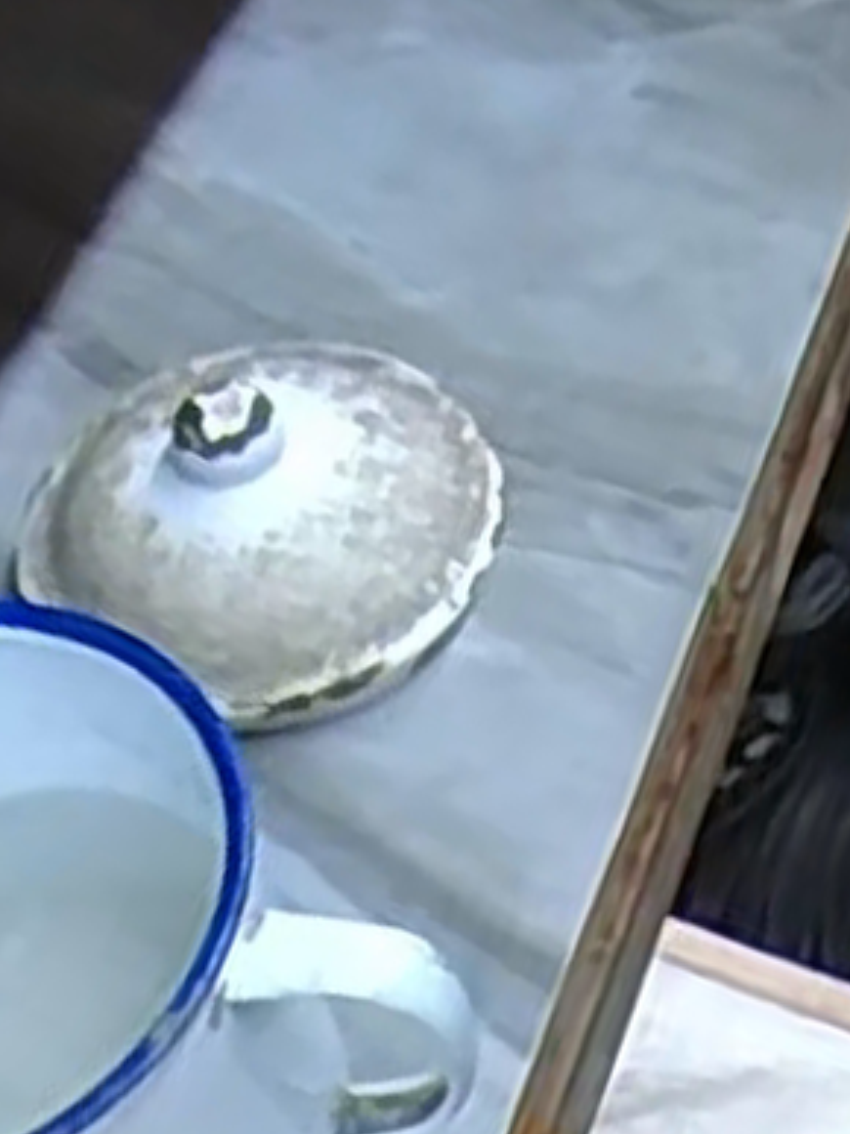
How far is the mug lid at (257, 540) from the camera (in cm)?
45.7
